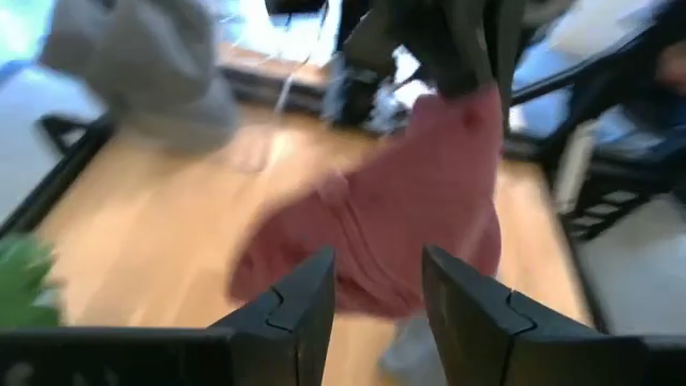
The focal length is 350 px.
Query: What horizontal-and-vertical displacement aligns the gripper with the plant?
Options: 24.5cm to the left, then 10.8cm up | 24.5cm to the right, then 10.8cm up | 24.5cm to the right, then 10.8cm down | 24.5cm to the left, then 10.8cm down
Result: 24.5cm to the left, then 10.8cm down
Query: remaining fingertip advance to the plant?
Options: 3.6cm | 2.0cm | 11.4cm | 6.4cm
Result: 11.4cm
